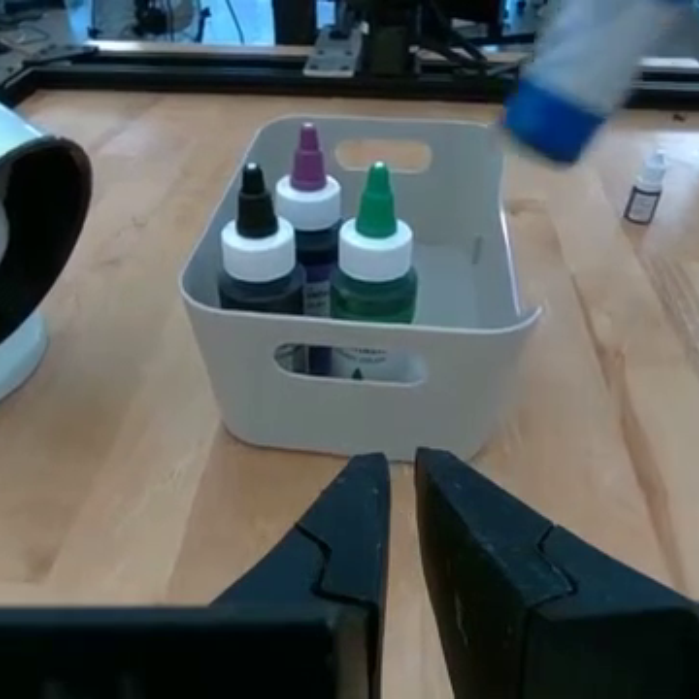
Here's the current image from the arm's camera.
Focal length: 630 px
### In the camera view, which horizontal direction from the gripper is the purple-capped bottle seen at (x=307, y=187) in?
left

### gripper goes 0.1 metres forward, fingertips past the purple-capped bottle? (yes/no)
No.

